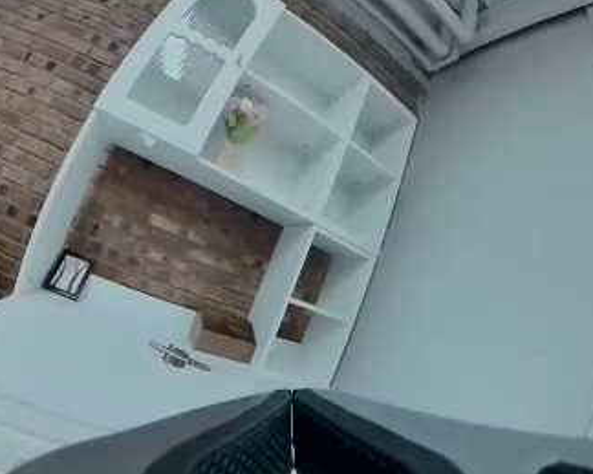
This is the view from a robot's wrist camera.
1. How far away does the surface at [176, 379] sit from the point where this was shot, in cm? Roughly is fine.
54 cm
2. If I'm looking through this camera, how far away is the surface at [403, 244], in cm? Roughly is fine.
139 cm
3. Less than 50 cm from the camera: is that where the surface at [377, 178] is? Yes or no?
No
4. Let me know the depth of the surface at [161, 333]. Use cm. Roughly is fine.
78 cm
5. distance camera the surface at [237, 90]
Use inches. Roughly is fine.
33 in
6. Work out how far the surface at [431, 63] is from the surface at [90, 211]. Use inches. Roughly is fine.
77 in
